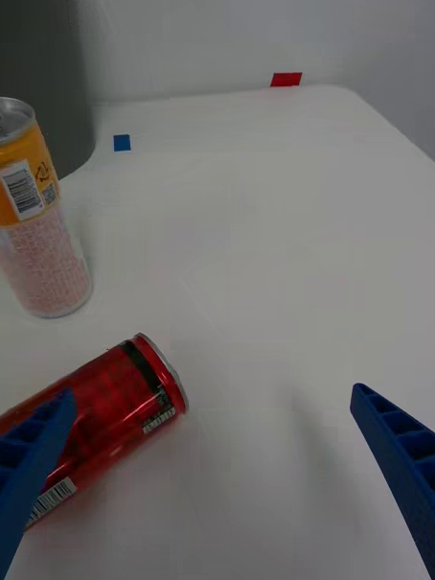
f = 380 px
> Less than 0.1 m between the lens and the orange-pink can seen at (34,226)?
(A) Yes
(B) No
(B) No
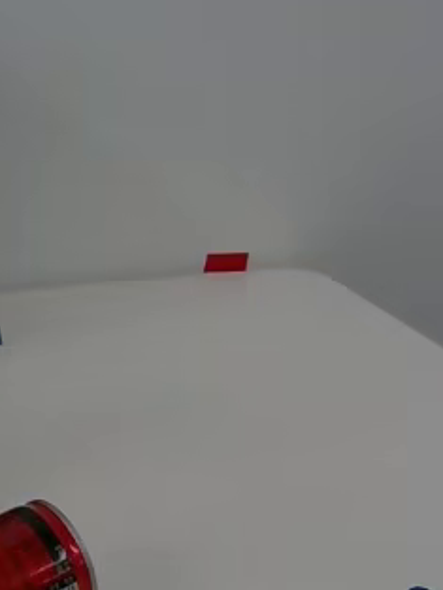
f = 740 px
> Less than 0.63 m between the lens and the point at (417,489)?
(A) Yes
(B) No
(A) Yes
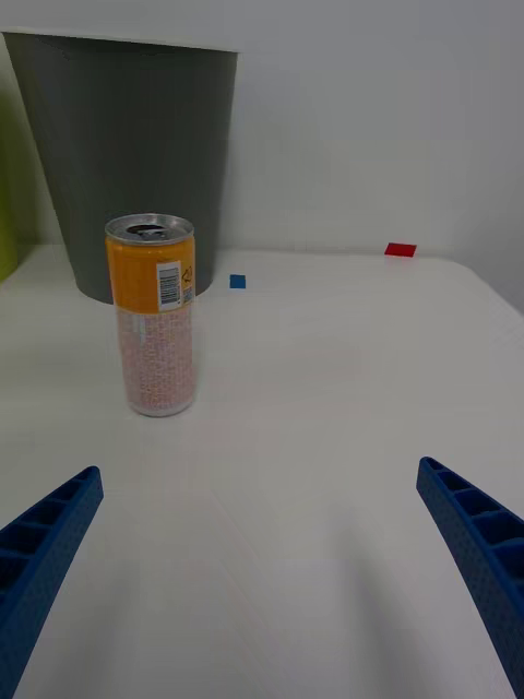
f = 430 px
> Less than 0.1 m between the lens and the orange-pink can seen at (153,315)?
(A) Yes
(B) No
(B) No
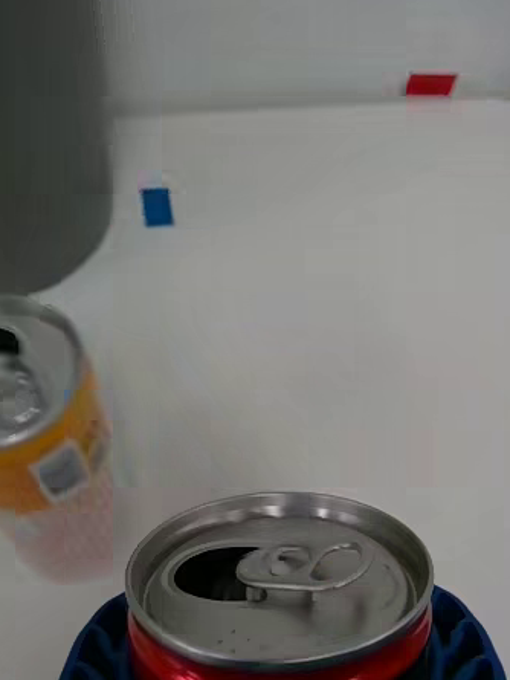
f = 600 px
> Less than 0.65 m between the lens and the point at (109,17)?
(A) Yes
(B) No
(A) Yes
